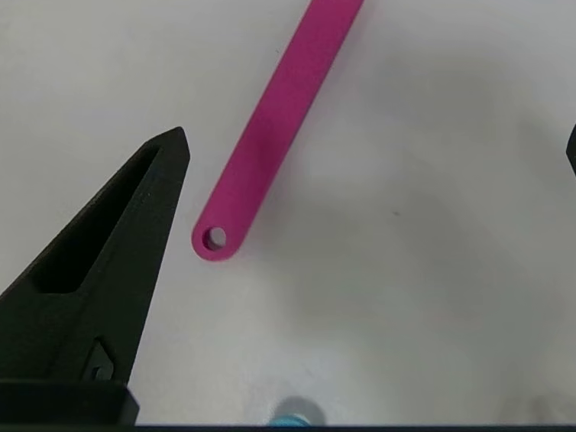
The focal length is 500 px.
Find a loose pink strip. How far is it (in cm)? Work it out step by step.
Position in the image: (279, 114)
Endpoints: (257, 102), (301, 124)
Size in the image = sqrt((301 - 257)^2 + (124 - 102)^2) = 49 px
Real size: about 1.9 cm
Distance from the camera = focal length * real size / size in the image = 500 * 1.9 / 49 = 19.4 cm
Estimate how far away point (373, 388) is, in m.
0.177
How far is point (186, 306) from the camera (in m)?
0.186
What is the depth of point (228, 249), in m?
0.182
